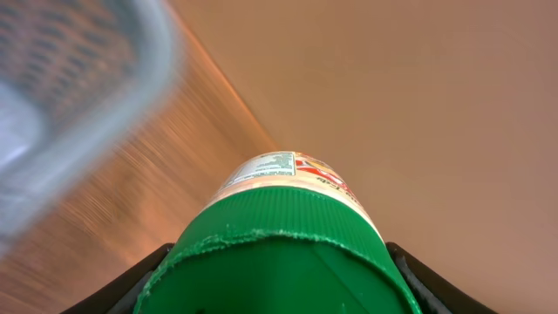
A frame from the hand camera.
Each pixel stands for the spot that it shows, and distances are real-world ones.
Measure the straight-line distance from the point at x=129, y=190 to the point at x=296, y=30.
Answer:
Just about 370 millimeters.
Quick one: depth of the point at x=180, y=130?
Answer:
Somewhere near 512 millimeters.
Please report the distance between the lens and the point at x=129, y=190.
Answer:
Estimated at 430 millimeters.
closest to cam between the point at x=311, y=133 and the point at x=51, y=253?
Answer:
The point at x=51, y=253 is the nearer one.
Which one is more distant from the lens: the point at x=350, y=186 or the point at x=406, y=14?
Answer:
The point at x=350, y=186 is more distant.
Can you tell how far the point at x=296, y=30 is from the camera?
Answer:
The camera is 473 millimeters from the point at x=296, y=30.
